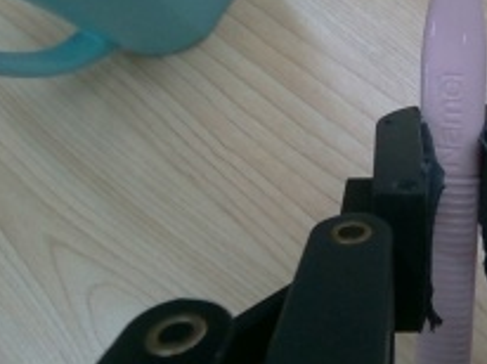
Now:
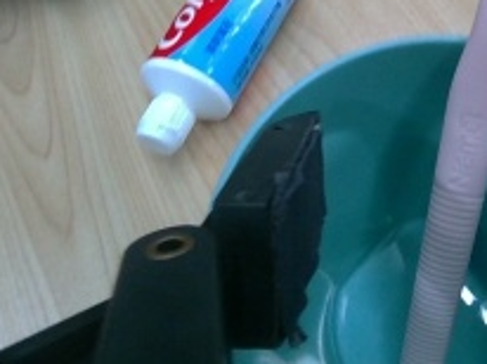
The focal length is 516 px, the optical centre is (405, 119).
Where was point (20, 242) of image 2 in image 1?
out of view
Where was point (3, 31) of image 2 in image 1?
out of view
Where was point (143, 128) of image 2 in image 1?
out of view
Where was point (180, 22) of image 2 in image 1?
out of view
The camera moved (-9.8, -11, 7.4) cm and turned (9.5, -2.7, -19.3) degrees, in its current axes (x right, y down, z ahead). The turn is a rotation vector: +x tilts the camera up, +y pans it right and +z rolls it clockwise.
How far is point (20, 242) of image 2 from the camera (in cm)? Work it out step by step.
In image 1: out of view, so can't triangulate
Estimated depth ≈ 20.0 cm
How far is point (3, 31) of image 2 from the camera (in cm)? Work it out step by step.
In image 1: out of view, so can't triangulate
Estimated depth ≈ 25.5 cm
